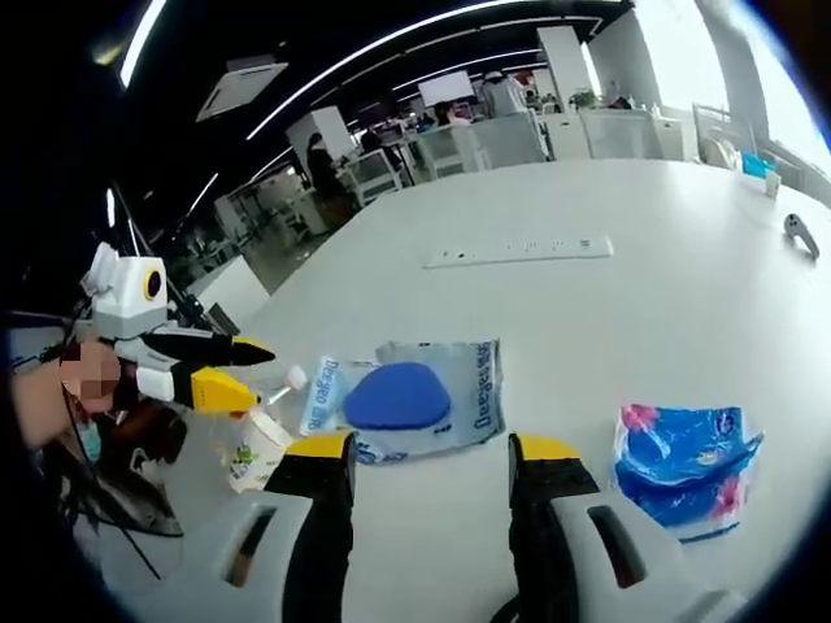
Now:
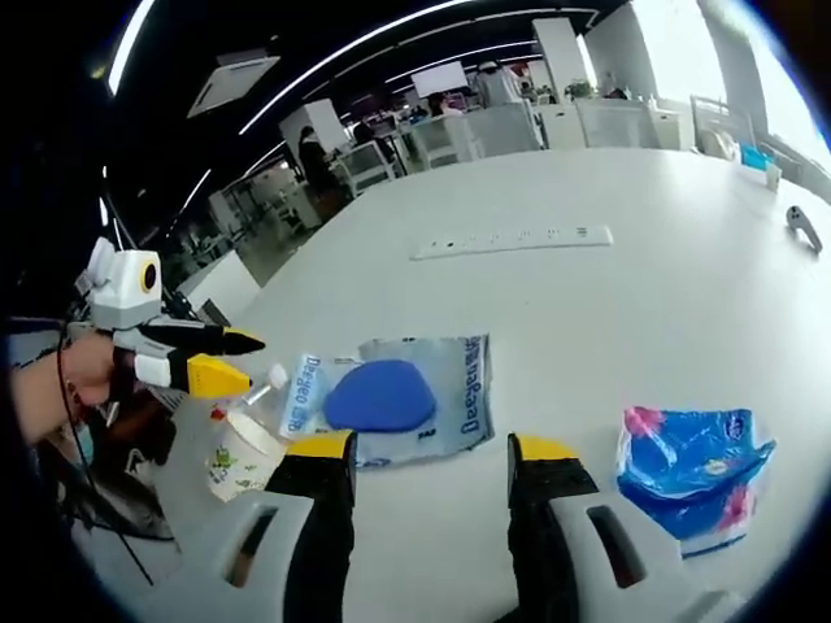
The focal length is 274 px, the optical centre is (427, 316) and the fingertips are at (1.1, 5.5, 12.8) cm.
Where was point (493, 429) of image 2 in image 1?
[504, 423]
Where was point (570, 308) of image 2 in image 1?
[574, 315]
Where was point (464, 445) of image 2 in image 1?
[477, 439]
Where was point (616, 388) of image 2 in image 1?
[615, 387]
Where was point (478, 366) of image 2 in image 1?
[489, 368]
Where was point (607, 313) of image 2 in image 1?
[608, 320]
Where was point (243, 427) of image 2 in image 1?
[265, 425]
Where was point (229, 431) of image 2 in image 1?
[250, 428]
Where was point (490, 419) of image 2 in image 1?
[501, 415]
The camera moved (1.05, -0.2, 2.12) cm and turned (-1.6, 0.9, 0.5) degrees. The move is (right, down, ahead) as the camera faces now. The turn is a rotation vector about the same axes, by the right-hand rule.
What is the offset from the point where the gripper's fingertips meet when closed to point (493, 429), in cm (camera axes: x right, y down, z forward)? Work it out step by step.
Match in image 1: (504, 423)
Lens distortion: small
Corrected for the turn = (504, 423) rotated by (1.6, -0.9, -0.5) degrees = (499, 413)
Parallax in y = 413 − 429 = -16 px
Pixels from centre = 413 − 316 = 97 px
Depth = (focal length × move down − pixels from centre × move ahead) ÷ parallax = (274 × (-0.2) − 97 × 2.12) ÷ (-16) = (-54.8 − 205.64) ÷ (-16) = -260.44 ÷ (-16) = 16.3 cm
Right of the camera ≈ 4.3 cm
Down from the camera ≈ 7.3 cm
Offset = (right, down, depth) − fingertips = (4.3, 7.3, 16.3) − (1.1, 5.5, 12.8) = (3.2, 1.8, 3.5) cm
If I closed now, would that point be between the fingertips? no
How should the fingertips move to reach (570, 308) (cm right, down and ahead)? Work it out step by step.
Match in image 1: (574, 315)
Lens distortion: small
Corrected for the turn = (574, 315) rotated by (1.6, -0.9, -0.5) degrees = (569, 306)
Parallax in y = 306 − 308 = -2 px, too small to triangulate
Depth by eye ≈ 24.8 cm
Right of the camera ≈ 14.4 cm
Down from the camera ≈ -0.8 cm
Offset = (right, down, depth) − fingertips = (14.4, -0.8, 24.8) − (1.1, 5.5, 12.8) = (13.3, -6.3, 12.0) cm
If I closed now, would that point be between the fingertips? no
